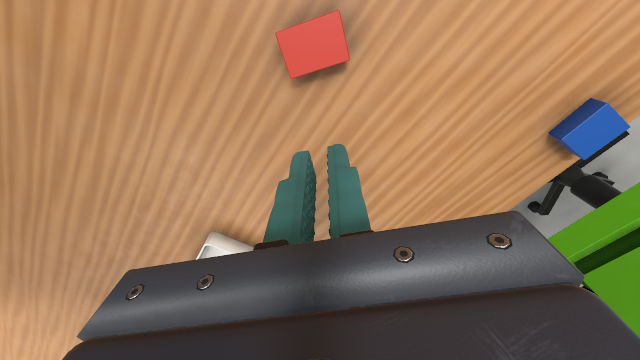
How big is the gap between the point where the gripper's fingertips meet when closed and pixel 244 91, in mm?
269

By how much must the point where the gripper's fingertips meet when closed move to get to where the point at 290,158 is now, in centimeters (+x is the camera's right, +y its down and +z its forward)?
(-5.2, -2.6, 27.4)

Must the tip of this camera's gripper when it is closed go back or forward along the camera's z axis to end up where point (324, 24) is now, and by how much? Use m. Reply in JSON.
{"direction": "forward", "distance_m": 0.138}

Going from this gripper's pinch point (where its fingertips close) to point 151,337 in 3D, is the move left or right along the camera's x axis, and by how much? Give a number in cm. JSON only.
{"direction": "left", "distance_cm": 3.8}

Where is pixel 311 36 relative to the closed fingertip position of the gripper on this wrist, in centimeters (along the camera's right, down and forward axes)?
(-1.1, -16.1, 14.4)

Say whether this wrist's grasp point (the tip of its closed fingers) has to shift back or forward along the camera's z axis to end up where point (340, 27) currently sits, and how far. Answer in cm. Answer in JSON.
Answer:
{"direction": "forward", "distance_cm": 13.9}

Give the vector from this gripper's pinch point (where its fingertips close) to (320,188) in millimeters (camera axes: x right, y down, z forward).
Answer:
(0, 27, 308)

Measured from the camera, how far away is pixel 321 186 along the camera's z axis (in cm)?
45.8

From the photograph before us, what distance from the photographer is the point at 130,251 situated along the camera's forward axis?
56.2 cm

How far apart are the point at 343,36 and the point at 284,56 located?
0.075 meters

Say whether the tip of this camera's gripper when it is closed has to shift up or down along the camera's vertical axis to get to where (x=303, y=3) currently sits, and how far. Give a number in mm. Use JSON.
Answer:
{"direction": "up", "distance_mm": 207}

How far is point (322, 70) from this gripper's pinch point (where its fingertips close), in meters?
0.243

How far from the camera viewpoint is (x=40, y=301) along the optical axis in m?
0.678

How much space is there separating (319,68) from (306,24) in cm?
5.0

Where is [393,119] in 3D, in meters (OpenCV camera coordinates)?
(0.115, -0.094, 0.387)

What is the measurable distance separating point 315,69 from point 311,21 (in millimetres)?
52

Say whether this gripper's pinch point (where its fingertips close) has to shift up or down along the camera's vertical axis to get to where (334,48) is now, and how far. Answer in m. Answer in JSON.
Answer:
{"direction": "up", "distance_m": 0.150}

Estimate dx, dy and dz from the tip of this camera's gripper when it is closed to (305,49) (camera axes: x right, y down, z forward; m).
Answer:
(-0.019, -0.149, 0.152)

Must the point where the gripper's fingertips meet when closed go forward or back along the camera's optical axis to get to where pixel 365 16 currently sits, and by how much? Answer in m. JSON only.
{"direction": "forward", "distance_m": 0.161}

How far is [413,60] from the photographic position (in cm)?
34.1
